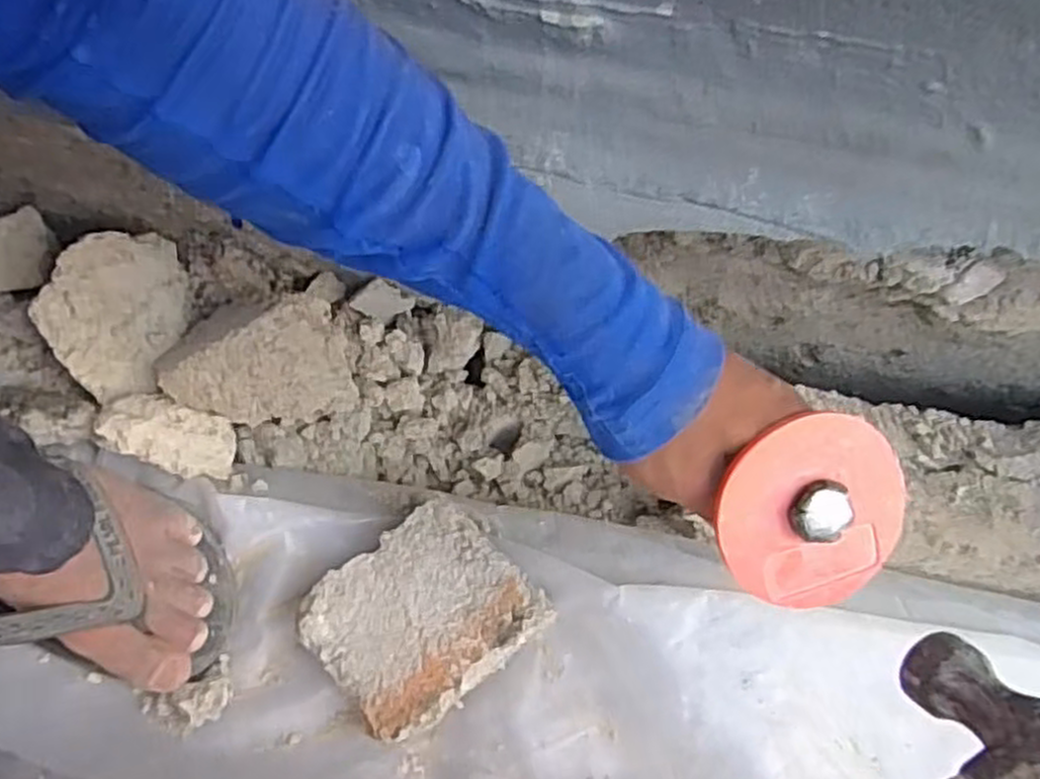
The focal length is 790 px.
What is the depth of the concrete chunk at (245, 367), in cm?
47.2
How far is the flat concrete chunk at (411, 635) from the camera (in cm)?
43.6
